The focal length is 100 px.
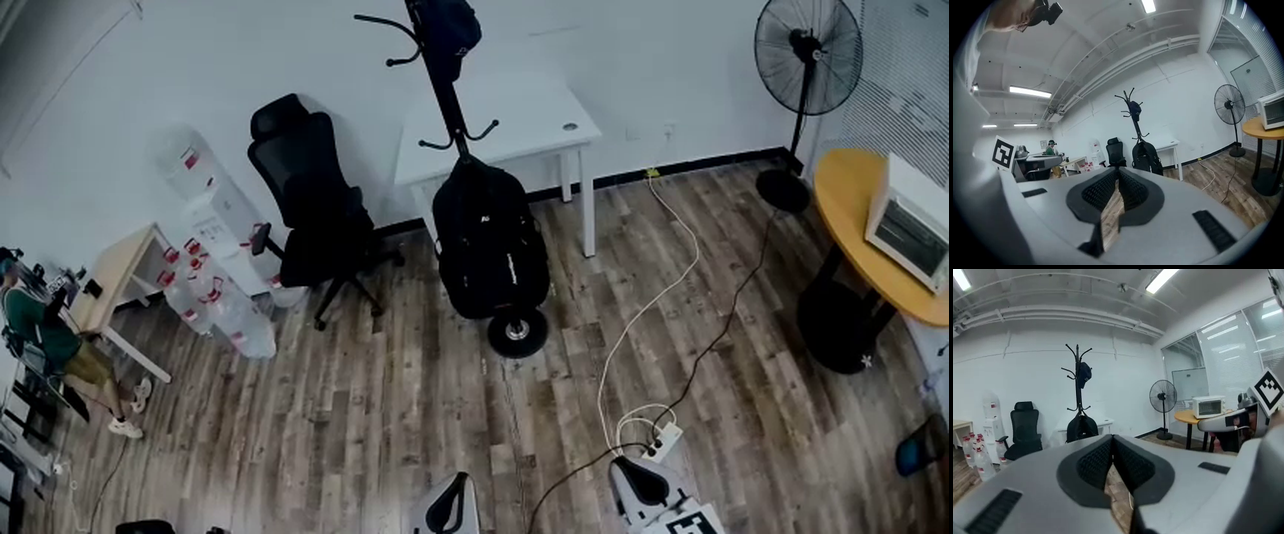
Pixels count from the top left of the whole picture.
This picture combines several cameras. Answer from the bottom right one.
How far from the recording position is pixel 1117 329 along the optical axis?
2150 mm

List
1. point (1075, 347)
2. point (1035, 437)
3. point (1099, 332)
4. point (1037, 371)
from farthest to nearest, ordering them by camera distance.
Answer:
point (1099, 332) → point (1075, 347) → point (1037, 371) → point (1035, 437)

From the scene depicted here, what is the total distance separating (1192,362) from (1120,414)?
2.024m

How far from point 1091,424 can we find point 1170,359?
2.553m

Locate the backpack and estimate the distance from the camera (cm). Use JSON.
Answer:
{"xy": [1081, 429], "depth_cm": 87.2}

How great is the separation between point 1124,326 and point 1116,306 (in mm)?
799

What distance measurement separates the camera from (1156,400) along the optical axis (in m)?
2.345

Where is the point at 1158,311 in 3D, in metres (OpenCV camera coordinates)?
(1.240, -2.577, 2.048)

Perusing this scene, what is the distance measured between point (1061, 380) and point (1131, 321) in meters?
1.918

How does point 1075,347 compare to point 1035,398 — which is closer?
point 1035,398

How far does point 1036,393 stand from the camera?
1415 mm

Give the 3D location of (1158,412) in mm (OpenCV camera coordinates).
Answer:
(1116, 323, 2697)

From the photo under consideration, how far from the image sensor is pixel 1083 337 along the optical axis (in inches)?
69.85

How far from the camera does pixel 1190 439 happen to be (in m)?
1.423

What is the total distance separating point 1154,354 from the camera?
104.82 inches

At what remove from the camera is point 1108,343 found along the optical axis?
203.5cm

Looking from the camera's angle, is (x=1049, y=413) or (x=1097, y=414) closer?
(x=1049, y=413)

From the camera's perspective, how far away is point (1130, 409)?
2.294 m
